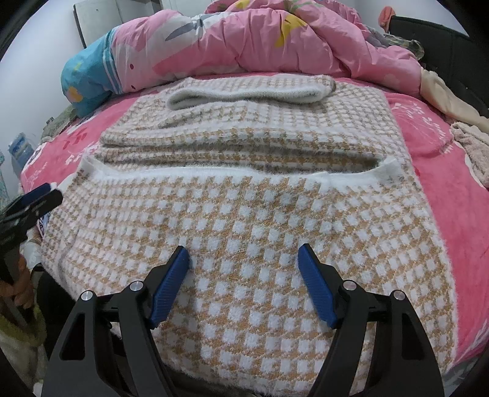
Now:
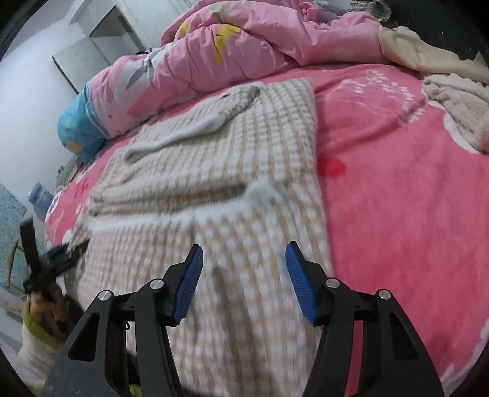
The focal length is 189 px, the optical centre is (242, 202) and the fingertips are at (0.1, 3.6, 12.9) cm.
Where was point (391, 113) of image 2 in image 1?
[434, 141]
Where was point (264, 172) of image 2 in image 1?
[389, 153]
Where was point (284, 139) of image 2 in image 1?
[388, 133]
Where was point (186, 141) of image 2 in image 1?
[271, 102]
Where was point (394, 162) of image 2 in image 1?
[444, 178]
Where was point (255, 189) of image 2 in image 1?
[390, 164]
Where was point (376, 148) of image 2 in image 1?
[431, 164]
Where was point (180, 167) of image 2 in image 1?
[279, 123]
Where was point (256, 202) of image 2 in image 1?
[385, 176]
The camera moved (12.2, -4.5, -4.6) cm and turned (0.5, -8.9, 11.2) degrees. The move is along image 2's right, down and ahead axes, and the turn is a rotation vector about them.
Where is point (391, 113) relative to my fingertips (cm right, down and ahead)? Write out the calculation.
Same point in image 1: (434, 141)
Lens distortion: too large to triangulate
Estimated depth: about 17.3 cm
Right of the camera: about 20.2 cm
Down from the camera: about -12.0 cm
From the fingertips = (right, down, depth) - fingertips = (20.2, -12.0, 17.3) - (0.1, 3.6, 12.9) = (20.1, -15.6, 4.4) cm
Would closing now pinch that exact spot? no
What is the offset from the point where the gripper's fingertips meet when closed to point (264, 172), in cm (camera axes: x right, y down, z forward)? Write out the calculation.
Same point in image 1: (389, 153)
Lens distortion: too large to triangulate
Estimated depth: about 15.4 cm
Right of the camera = (x - centre x) * depth / focal length = (264 - 242) * 15.4 / 189 = 1.8 cm
Down from the camera = (y - centre y) * depth / focal length = (172 - 202) * 15.4 / 189 = -2.4 cm
From the fingertips = (right, down, depth) - fingertips = (1.8, -2.4, 15.4) - (0.1, 3.6, 12.9) = (1.7, -6.0, 2.5) cm
Would closing now pinch that exact spot? no
